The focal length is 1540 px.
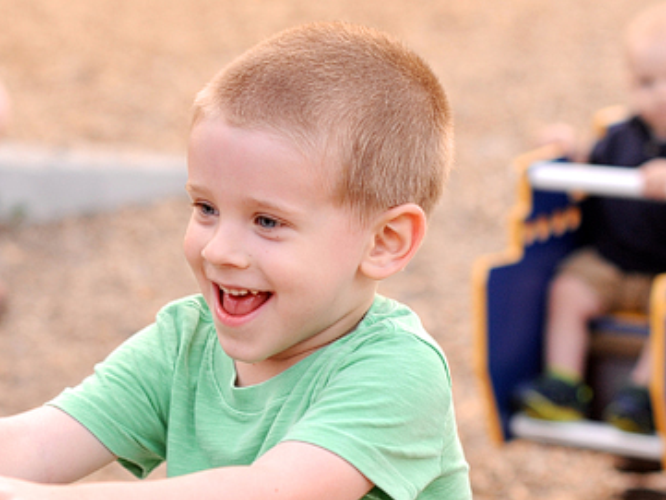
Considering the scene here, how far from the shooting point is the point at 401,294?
4.78 metres

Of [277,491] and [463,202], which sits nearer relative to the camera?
[277,491]

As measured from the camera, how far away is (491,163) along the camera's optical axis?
232 inches

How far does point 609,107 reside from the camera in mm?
6493

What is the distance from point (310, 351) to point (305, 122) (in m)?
0.28

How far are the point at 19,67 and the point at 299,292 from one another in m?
5.35

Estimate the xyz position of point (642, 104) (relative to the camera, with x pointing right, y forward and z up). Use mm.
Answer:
(720, 3638, 340)

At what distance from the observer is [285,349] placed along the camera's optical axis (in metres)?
1.73

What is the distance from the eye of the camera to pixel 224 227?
1.62 metres

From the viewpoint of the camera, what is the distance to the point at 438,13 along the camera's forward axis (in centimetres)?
784

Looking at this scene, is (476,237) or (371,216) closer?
(371,216)

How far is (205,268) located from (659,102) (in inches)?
86.3

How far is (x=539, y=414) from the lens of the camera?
339 centimetres

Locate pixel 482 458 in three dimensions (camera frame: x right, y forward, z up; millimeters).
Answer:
(378, 3959, -529)

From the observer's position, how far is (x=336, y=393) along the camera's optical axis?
165 centimetres

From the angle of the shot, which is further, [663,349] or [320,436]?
[663,349]

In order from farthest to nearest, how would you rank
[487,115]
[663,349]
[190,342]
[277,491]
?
1. [487,115]
2. [663,349]
3. [190,342]
4. [277,491]

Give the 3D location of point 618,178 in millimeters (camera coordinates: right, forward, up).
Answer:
(599, 3281, 152)

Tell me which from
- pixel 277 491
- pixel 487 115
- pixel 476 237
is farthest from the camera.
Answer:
pixel 487 115

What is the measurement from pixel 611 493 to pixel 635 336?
45 cm

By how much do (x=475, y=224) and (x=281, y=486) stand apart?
3.87 m

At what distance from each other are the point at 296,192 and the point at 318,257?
76 mm

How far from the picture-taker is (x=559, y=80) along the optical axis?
22.5 feet
